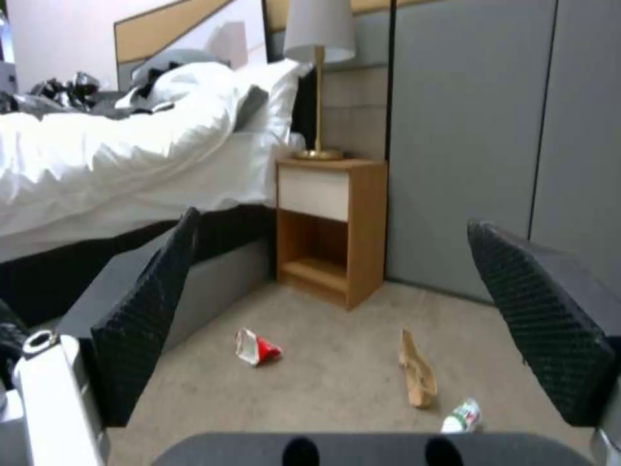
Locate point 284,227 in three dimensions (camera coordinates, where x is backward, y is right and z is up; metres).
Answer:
(-1.416, -0.122, 0.017)

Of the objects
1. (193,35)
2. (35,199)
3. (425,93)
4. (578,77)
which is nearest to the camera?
(35,199)

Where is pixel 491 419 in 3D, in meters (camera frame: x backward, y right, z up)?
(-0.744, 0.427, -0.334)

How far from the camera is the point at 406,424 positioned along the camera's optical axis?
731mm

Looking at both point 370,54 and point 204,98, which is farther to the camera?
point 370,54

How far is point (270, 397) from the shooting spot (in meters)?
0.80

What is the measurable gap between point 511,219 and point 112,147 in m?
1.32

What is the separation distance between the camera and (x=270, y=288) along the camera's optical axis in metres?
1.39

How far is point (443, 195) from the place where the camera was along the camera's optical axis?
4.316 ft

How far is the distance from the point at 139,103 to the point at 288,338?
0.85 meters

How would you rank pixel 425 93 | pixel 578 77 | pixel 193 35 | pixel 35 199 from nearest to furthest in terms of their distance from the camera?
1. pixel 35 199
2. pixel 578 77
3. pixel 425 93
4. pixel 193 35

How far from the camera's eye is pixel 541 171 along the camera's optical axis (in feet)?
3.70

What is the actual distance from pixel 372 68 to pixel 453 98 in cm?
35.1

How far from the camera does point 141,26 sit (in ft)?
6.79

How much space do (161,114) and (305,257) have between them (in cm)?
81.1

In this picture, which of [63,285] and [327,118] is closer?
[63,285]

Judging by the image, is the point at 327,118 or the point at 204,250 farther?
the point at 327,118

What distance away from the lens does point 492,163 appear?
1205mm

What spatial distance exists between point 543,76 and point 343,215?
783mm

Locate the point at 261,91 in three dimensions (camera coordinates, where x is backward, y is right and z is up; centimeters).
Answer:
(-131.7, -20.9, 44.1)

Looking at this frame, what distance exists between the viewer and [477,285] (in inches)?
50.99

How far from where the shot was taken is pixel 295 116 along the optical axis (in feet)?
5.19

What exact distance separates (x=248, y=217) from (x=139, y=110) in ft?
1.62
